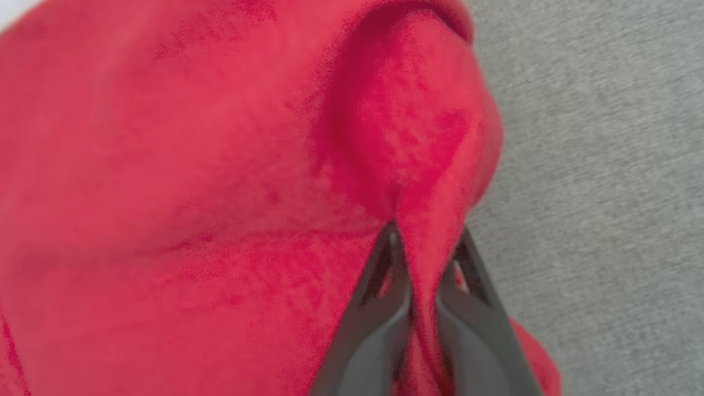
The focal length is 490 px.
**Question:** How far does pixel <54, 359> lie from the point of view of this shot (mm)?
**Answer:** about 145 millimetres

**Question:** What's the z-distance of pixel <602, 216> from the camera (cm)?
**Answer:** about 13.1 centimetres

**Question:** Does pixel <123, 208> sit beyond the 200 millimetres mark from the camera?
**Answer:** no

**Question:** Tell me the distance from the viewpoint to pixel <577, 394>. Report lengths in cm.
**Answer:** about 12.3 centimetres

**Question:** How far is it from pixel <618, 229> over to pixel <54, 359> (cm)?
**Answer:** about 16.0 centimetres

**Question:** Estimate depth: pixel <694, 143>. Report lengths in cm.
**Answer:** about 12.9 centimetres

